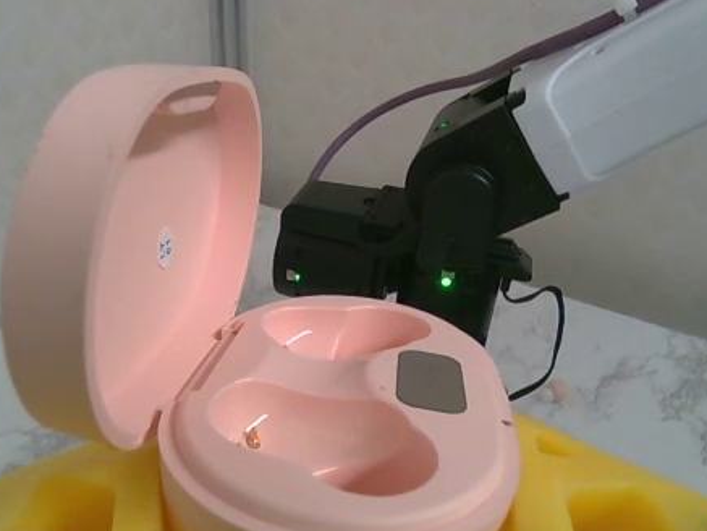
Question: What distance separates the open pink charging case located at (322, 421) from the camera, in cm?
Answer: Roughly 7.3 cm.

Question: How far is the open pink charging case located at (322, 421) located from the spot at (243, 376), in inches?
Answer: Roughly 0.4 in.

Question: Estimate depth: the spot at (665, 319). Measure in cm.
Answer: Roughly 72.4 cm.

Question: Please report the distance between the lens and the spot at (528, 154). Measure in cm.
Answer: Roughly 28.6 cm.

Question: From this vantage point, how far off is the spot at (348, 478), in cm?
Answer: Roughly 7.0 cm.

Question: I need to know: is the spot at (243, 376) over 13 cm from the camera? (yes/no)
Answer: No.

